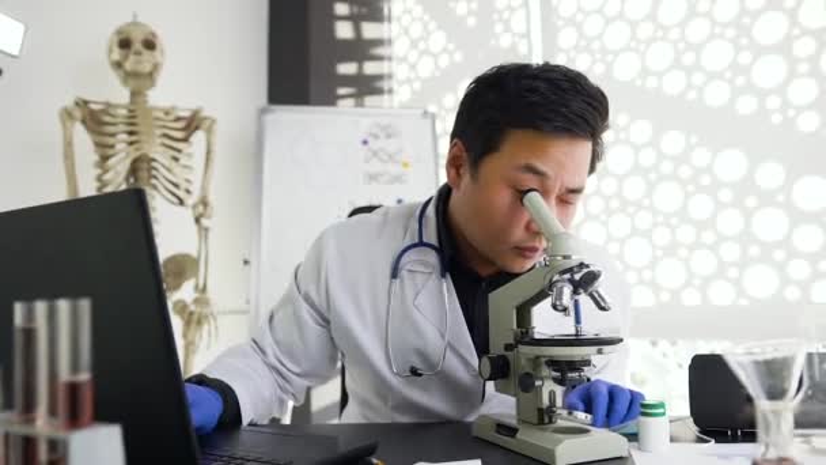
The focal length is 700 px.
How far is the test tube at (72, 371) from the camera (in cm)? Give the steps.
Edges: (74, 298), (74, 428)
Real size ≈ 8.2 cm
Size in pixels = 428 - 298 = 130 px
Depth = focal length × real size / size in pixels = 700 × 8.2 / 130 = 44.2 cm
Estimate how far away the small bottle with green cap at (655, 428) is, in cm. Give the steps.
Edges: (653, 400), (653, 451)
Real size ≈ 7.8 cm
Size in pixels = 451 - 400 = 51 px
Depth = focal length × real size / size in pixels = 700 × 7.8 / 51 = 107.1 cm
